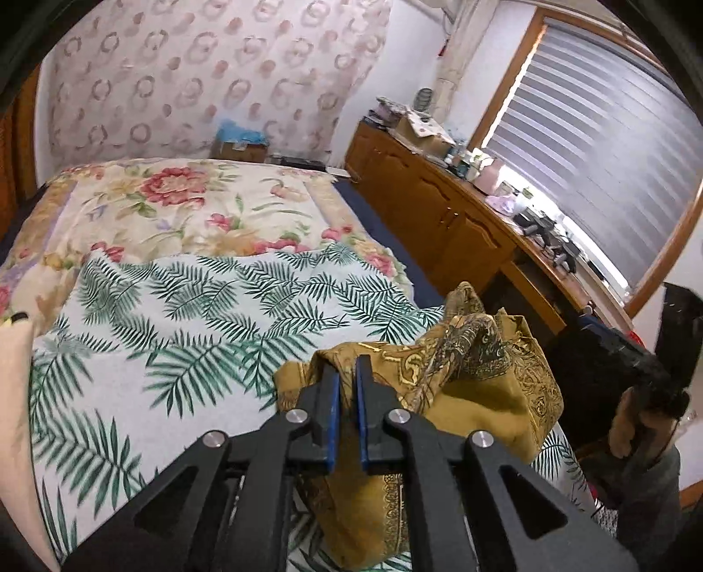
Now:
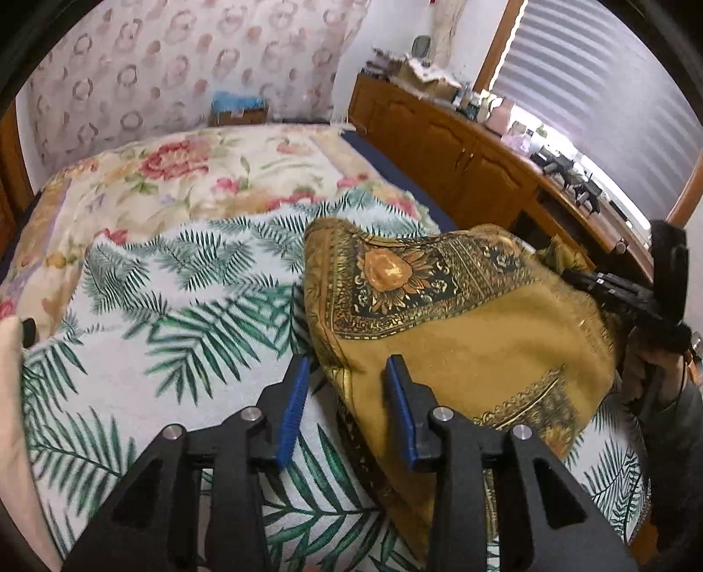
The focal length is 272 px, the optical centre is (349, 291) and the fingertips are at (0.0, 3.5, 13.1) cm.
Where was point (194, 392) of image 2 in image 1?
[180, 410]
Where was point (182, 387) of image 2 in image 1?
[172, 405]
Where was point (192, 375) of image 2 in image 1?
[179, 397]
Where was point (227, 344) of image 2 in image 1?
[208, 377]
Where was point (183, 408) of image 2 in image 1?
[171, 420]
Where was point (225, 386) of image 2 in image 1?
[204, 408]
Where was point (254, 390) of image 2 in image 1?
[225, 414]
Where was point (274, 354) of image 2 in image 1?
[242, 389]
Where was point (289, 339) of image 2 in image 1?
[255, 379]
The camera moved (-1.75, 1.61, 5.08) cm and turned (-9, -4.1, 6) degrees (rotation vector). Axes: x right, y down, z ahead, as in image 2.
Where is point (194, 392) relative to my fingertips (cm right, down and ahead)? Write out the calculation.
In image 1: (180, 410)
Lens distortion: too large to triangulate
Estimated depth ≈ 11.8 cm
Right of the camera ≈ -8.1 cm
Down from the camera ≈ 5.3 cm
Offset = (right, down, depth) - fingertips = (-8.1, 5.3, 11.8) - (0.0, 3.5, 13.1) = (-8.1, 1.8, -1.3) cm
Would the fingertips close on that exact spot? no
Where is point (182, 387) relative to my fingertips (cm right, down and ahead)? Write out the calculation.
In image 1: (172, 405)
Lens distortion: too large to triangulate
Estimated depth ≈ 11.7 cm
Right of the camera ≈ -8.8 cm
Down from the camera ≈ 5.1 cm
Offset = (right, down, depth) - fingertips = (-8.8, 5.1, 11.7) - (0.0, 3.5, 13.1) = (-8.8, 1.6, -1.4) cm
Would the fingertips close on that exact spot? no
